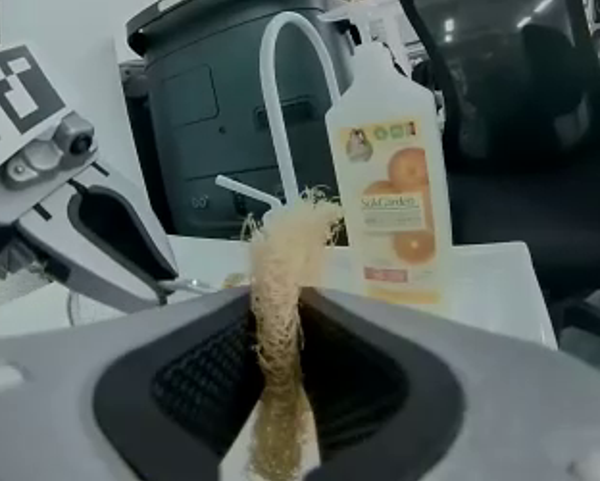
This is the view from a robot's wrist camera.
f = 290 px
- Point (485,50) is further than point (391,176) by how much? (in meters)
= 0.350
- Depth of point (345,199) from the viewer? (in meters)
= 0.272
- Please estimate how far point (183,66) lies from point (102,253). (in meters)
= 0.573
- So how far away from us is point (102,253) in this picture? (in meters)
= 0.166
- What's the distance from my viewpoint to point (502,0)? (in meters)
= 0.512
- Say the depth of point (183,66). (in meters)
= 0.549
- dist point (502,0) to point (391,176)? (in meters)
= 0.786
